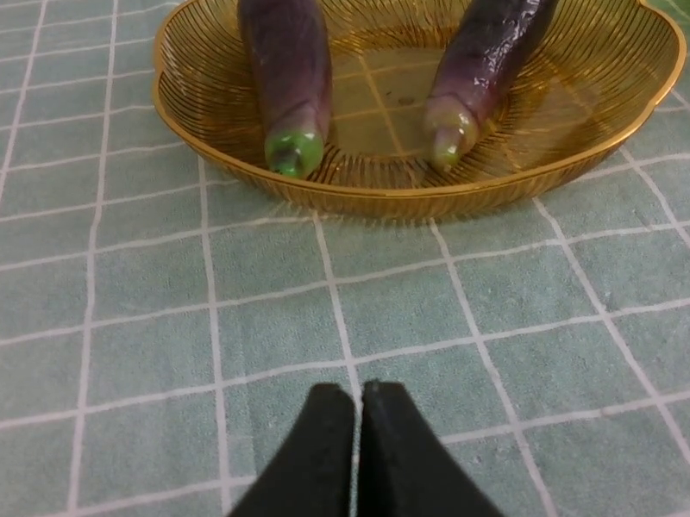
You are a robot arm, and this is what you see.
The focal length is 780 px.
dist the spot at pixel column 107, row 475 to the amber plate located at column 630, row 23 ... 32.2 centimeters
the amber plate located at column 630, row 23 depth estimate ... 39.3 centimeters
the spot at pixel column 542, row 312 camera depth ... 29.0 centimeters
